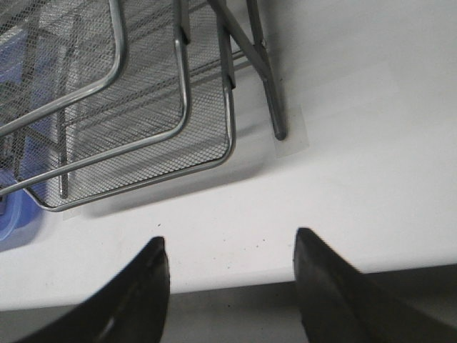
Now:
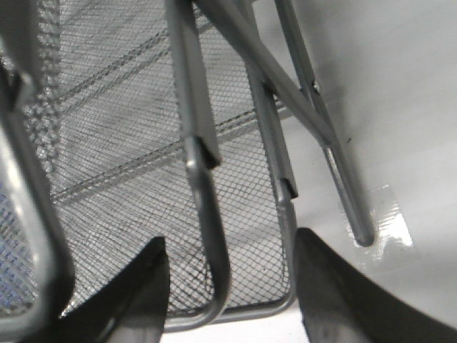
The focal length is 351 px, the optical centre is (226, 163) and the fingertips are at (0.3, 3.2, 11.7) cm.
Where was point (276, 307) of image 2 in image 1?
[220, 159]
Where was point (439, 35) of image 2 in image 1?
[340, 17]
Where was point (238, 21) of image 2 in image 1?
out of view
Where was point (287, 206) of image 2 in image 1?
[229, 93]
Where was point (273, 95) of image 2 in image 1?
[229, 35]
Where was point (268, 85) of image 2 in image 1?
[226, 27]
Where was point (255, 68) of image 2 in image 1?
[219, 16]
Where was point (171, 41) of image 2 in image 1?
out of view
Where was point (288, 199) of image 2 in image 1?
[230, 89]
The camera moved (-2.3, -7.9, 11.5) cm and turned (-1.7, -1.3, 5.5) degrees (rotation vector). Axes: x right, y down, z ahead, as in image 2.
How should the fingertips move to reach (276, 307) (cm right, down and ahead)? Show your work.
Match in image 1: (220, 159)
Lens distortion: small
Corrected for the turn = (220, 159) rotated by (1.7, 1.3, -5.5) degrees = (227, 149)
Parallax in y = 149 - 307 = -158 px
Pixels from centre = 149 - 163 = -14 px
Depth = (focal length * move down - pixels from centre * move ahead) / parallax = (351 * (-7.9) - (-14) * 11.5) / (-158) = (-2772.9 - (-161)) / (-158) = -2611.9 / (-158) = 16.5 cm
Right of the camera = (x - centre x) * depth / focal length = (276 - 226) * 16.5 / 351 = 2.4 cm
Down from the camera = (y - centre y) * depth / focal length = (307 - 163) * 16.5 / 351 = 6.8 cm
From the fingertips = (right, down, depth) - fingertips = (2.4, 6.8, 16.5) - (0.3, 3.2, 11.7) = (2.1, 3.6, 4.8) cm
Between the fingers? no
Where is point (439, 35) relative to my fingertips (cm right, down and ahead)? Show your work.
Match in image 1: (340, 17)
Lens distortion: small
Corrected for the turn = (340, 17) rotated by (1.7, 1.3, -5.5) degrees = (335, -7)
Parallax in x = 335 - 439 = -104 px
Pixels from centre = 335 - 226 = 109 px
Depth = (focal length * move right - pixels from centre * move ahead) / parallax = (351 * (-2.3) - 109 * 11.5) / (-104) = (-807.3 - 1253.5) / (-104) = -2060.8 / (-104) = 19.8 cm
Right of the camera: about 11.9 cm
Down from the camera: about -7.1 cm
From the fingertips = (right, down, depth) - fingertips = (11.9, -7.1, 19.8) - (0.3, 3.2, 11.7) = (11.6, -10.3, 8.1) cm
Between the fingers? no
